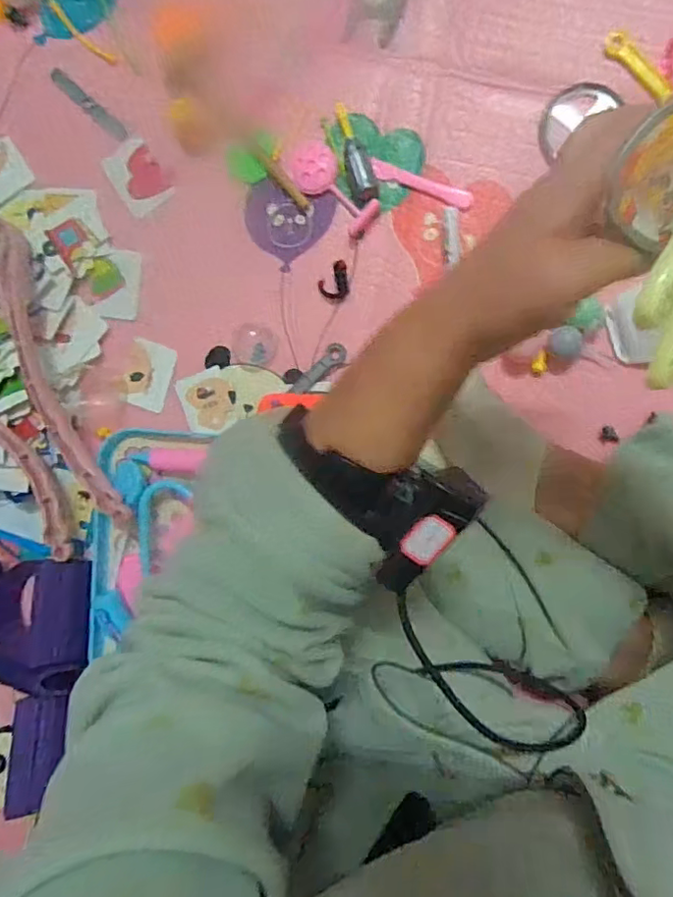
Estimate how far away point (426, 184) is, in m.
0.51
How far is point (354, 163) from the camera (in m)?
0.50
